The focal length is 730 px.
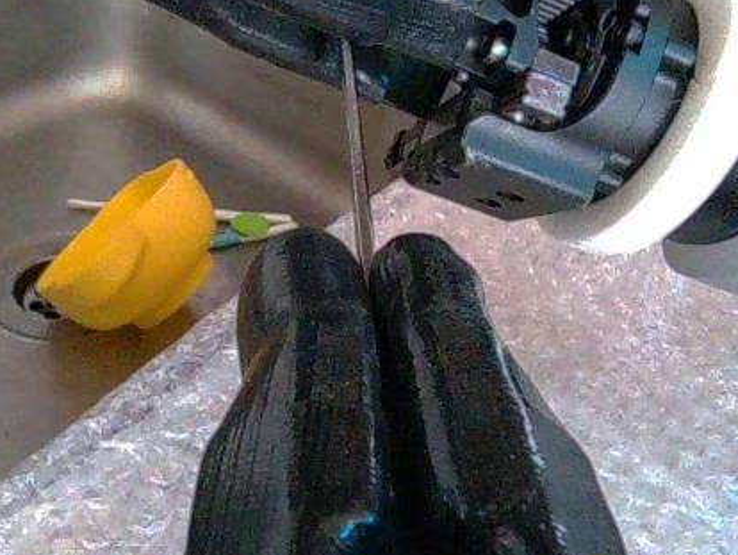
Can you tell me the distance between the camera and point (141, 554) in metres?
0.156

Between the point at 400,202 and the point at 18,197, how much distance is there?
1.003 feet

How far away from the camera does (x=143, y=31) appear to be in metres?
0.520

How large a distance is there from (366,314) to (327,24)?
0.052 meters

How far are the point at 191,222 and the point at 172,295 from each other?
0.044 metres

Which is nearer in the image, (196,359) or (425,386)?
(425,386)

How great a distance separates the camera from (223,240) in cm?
47.5

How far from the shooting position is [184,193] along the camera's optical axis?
393mm

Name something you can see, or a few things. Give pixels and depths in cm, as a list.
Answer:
- yellow cup (134, 243): 36.7 cm

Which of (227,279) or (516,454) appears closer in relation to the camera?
(516,454)

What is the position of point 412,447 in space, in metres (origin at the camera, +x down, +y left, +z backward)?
(0.015, -0.004, -0.067)

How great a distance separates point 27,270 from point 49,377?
7.9cm

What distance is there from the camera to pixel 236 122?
53.6 centimetres

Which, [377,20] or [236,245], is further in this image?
[236,245]

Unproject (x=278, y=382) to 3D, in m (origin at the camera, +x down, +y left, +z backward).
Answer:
(0.010, 0.008, -0.067)

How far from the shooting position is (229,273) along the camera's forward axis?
1.513 feet

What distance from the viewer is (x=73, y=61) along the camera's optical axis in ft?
1.678

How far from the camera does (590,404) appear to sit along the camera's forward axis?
22.2cm
